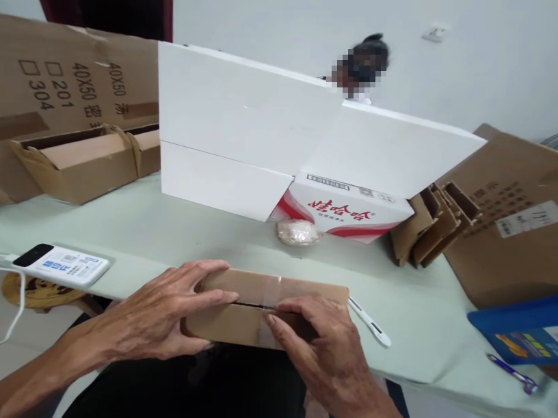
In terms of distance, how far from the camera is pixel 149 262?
43.6cm

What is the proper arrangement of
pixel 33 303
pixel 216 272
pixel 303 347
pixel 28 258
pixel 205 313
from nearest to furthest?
pixel 303 347, pixel 205 313, pixel 216 272, pixel 28 258, pixel 33 303

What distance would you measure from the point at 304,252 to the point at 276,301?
1.147ft

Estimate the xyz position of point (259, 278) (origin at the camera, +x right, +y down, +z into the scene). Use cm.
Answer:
(-2.8, 12.8, 29.5)

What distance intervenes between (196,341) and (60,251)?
0.381 metres

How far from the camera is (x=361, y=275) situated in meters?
0.629

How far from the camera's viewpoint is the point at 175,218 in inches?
21.90

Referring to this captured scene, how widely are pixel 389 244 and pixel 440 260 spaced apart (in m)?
0.183

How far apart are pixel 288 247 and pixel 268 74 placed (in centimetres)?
50.9

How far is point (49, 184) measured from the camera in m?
0.438

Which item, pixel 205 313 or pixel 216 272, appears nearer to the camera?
pixel 205 313

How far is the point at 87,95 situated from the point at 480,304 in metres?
1.236

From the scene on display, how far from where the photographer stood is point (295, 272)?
569mm

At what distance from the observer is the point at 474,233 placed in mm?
759

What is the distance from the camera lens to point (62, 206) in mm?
469

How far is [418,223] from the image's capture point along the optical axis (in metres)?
0.593

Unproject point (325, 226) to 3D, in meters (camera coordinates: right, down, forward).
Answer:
(0.138, 0.071, 0.693)

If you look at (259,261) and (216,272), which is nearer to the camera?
(216,272)

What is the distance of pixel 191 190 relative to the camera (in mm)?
601

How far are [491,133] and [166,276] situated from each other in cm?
114.5

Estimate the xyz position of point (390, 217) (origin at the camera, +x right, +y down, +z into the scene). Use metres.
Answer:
(0.293, 0.033, 0.635)

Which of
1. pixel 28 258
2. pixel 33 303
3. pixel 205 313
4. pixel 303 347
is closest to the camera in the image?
pixel 303 347

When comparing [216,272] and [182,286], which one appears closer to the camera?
[182,286]
